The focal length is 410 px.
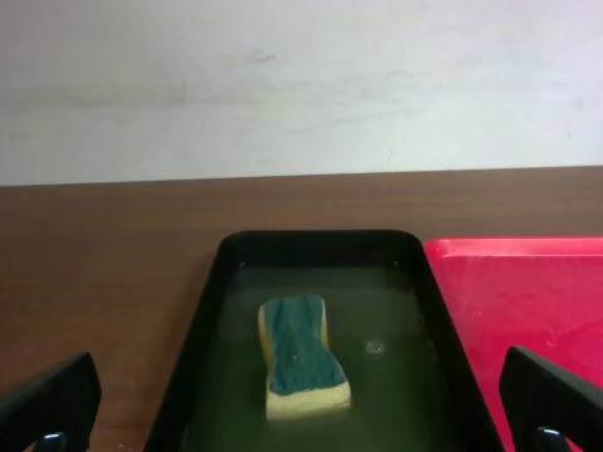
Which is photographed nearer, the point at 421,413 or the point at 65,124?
the point at 421,413

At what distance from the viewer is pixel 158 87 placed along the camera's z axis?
56.2 centimetres

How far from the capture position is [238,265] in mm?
407

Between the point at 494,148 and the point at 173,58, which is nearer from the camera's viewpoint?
the point at 173,58

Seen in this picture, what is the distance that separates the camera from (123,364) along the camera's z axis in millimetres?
316

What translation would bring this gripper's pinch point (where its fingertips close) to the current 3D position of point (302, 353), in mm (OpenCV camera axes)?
(1, 54, 186)

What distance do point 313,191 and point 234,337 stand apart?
288mm

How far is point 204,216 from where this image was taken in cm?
52.2

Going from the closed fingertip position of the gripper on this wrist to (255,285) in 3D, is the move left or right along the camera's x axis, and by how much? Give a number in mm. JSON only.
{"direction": "left", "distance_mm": 43}

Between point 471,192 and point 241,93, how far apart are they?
345 mm

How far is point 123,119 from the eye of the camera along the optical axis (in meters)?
0.584

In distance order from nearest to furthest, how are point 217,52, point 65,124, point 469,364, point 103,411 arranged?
1. point 469,364
2. point 103,411
3. point 217,52
4. point 65,124

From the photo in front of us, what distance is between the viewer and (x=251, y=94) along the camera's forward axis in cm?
56.8

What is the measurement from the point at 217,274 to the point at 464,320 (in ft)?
0.706

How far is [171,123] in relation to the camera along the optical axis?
1.923ft

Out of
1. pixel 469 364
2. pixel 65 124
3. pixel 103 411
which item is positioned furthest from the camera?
pixel 65 124

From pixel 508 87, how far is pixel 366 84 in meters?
0.200

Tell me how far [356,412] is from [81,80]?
550mm

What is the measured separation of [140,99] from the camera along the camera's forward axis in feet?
1.872

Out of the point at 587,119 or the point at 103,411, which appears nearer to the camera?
the point at 103,411

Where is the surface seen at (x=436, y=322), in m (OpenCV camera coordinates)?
(0.105, 0.075, 0.317)

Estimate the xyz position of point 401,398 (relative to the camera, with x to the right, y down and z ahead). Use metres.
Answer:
(0.068, 0.118, 0.278)

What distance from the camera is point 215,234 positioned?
48.4cm

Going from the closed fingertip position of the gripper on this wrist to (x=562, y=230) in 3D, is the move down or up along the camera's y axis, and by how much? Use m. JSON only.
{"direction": "up", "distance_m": 0.029}

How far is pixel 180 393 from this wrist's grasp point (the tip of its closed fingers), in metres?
0.193

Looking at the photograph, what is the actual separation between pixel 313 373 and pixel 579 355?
208mm

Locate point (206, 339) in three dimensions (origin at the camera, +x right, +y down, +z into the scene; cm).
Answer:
(-7.3, 8.7, 31.2)
